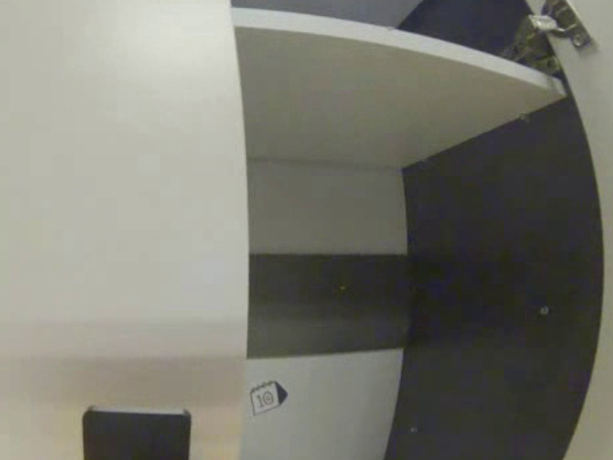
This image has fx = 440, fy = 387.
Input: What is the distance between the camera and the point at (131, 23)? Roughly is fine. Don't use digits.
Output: Fourteen centimetres
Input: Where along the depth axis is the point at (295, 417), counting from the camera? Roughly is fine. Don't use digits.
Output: Forty-three centimetres
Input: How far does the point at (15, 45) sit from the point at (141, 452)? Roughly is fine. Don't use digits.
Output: Seventeen centimetres
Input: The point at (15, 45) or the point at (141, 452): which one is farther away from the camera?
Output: The point at (15, 45)
